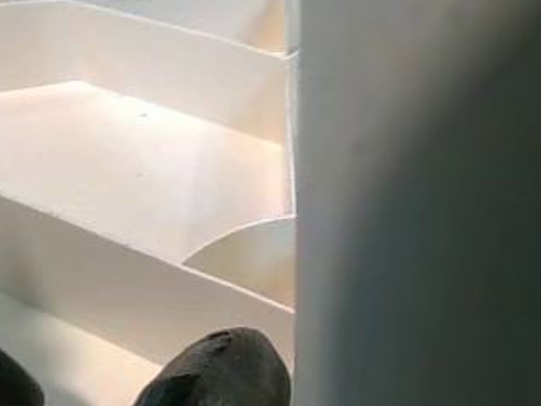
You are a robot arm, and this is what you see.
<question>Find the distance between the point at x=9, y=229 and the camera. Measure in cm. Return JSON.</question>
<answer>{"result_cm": 17.3}</answer>
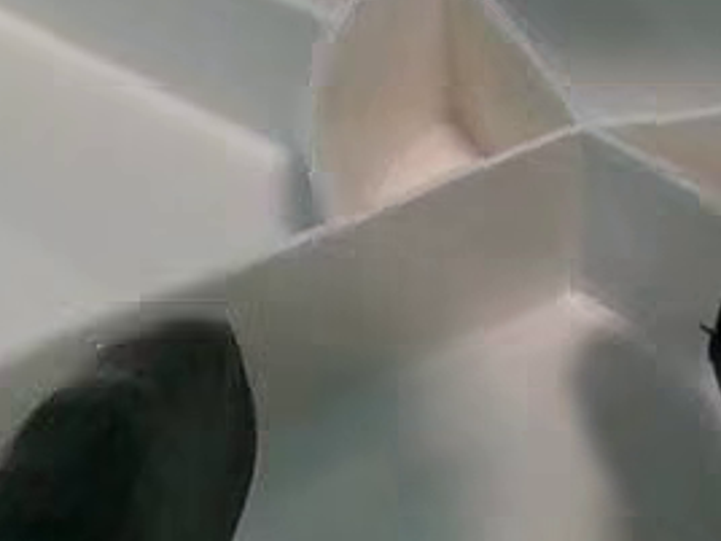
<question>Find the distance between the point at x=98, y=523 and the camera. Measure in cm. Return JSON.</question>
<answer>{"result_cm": 6.9}</answer>
